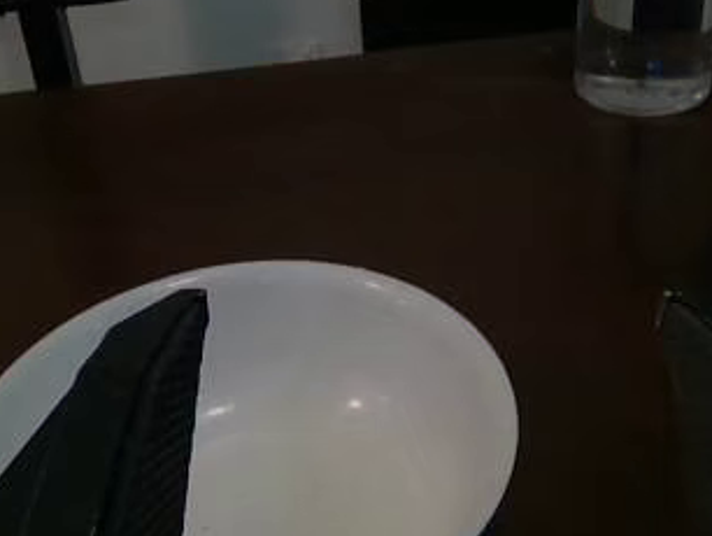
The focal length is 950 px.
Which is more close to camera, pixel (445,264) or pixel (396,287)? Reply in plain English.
Pixel (396,287) sits closer.
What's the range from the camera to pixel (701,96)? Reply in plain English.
It's about 515 mm away.
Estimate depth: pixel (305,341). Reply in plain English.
It's 329 mm away.
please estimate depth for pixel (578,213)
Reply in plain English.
Somewhere near 437 mm.
